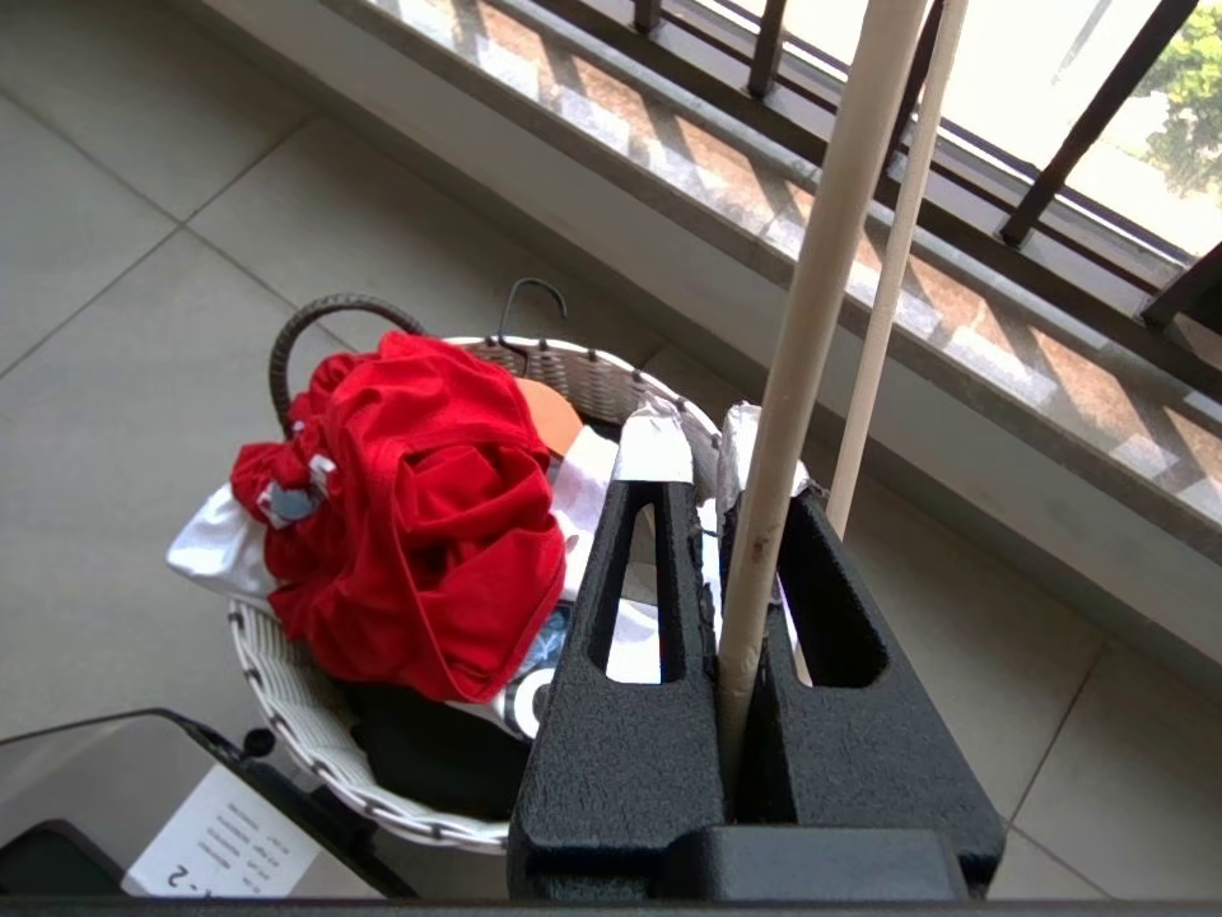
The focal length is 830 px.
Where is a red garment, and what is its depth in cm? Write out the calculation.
Position in the image: (416, 568)
Edge pixels: (274, 572), (547, 479)
Apparent size = sqrt((547 - 274)**2 + (572 - 479)**2) = 288 px
Actual size ~ 18.9 cm
Depth = focal length * actual size / apparent size = 830 * 18.9 / 288 = 54.5 cm
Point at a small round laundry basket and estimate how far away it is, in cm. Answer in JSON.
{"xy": [586, 373], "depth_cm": 63.8}
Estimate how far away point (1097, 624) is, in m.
0.89
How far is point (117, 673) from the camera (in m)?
0.85
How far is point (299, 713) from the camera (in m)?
0.55
